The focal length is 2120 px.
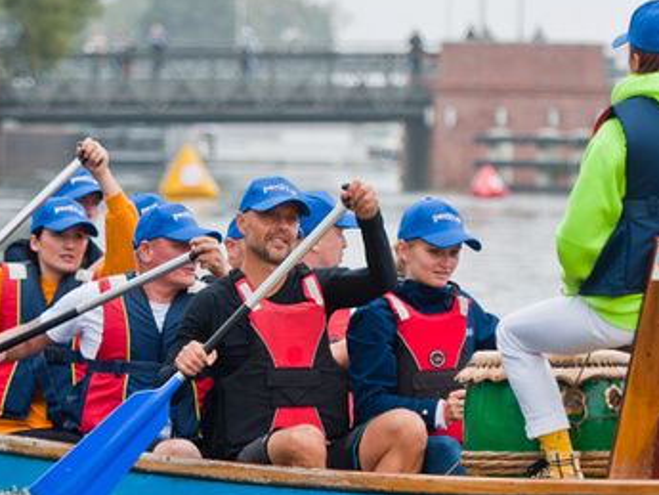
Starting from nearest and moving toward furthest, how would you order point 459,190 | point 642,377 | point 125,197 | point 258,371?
point 642,377 → point 258,371 → point 125,197 → point 459,190

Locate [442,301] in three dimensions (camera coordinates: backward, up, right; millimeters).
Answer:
(-8145, -206, 434)

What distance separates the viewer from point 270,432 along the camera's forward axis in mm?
8180

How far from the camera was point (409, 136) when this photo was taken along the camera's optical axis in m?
59.9

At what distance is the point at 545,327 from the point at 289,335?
54.5 inches

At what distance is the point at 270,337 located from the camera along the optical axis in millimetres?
8081

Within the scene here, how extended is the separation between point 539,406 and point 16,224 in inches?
160

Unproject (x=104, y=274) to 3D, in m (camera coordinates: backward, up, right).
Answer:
(-10.50, -0.13, -1.11)

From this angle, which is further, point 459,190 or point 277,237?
point 459,190

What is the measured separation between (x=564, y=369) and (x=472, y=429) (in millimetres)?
404

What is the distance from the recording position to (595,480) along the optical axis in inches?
275

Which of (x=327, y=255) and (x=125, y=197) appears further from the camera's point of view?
(x=125, y=197)

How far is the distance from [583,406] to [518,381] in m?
0.35

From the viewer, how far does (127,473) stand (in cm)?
851

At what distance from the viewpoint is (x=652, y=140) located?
6.72 meters

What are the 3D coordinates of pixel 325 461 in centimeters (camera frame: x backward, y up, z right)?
(-813, -82, -1)

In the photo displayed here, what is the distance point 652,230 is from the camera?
22.2 ft

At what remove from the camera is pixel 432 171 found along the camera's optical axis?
57024 mm

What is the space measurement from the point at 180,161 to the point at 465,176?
545 inches

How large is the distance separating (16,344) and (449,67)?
48264 mm

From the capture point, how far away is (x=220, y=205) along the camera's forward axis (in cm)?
4243

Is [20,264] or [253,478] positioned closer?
[253,478]

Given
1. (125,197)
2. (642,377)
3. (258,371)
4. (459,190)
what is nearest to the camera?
(642,377)
